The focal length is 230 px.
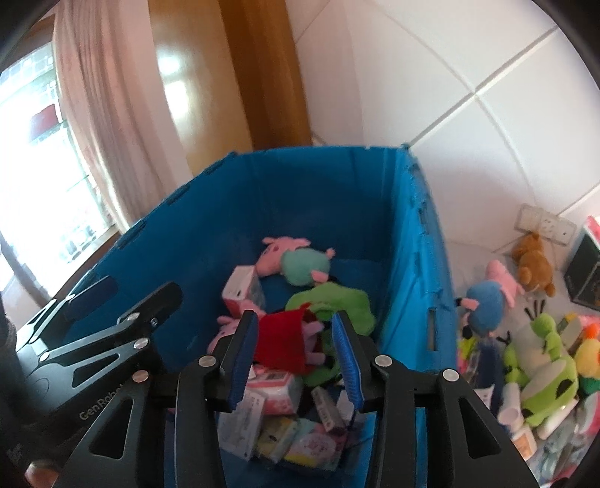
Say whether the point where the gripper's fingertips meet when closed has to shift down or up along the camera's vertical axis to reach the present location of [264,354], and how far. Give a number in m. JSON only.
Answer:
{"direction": "down", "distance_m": 0.122}

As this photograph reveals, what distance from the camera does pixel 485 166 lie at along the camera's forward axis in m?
0.401

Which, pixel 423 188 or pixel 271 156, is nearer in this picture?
pixel 423 188

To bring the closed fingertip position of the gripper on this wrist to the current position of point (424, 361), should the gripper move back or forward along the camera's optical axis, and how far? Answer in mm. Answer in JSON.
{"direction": "back", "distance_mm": 27}

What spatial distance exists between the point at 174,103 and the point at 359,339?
2.517 ft

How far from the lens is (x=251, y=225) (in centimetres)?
56.5

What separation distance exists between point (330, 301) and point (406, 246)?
0.245m

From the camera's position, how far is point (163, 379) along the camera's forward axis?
67mm

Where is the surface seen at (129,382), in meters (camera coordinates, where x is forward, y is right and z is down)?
(0.057, -0.060, 0.045)

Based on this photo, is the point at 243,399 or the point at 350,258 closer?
the point at 243,399

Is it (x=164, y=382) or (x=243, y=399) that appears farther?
(x=243, y=399)

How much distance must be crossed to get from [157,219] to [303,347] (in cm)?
30.9

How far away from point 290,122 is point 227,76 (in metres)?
0.200

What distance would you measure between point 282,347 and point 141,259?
259 mm

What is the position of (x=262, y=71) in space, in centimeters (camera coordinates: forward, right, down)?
(40.9, -7.8, -43.1)

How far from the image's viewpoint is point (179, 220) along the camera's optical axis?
37.0 cm

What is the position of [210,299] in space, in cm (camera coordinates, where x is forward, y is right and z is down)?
(44.9, -17.7, 9.0)

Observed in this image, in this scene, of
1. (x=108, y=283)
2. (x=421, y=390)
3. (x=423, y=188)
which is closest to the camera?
(x=421, y=390)

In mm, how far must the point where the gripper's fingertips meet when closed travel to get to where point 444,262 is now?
126

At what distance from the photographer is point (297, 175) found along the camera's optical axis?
1.633ft

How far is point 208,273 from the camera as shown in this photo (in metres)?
0.444

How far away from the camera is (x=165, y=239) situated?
34.4cm

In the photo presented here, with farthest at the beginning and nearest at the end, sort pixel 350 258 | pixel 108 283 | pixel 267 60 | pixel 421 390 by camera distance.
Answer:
1. pixel 350 258
2. pixel 267 60
3. pixel 108 283
4. pixel 421 390

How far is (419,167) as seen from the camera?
298mm

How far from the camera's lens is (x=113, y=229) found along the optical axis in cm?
104.5

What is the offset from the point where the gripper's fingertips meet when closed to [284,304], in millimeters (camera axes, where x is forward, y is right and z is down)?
(377, -27, 72)

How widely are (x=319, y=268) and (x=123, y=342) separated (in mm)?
447
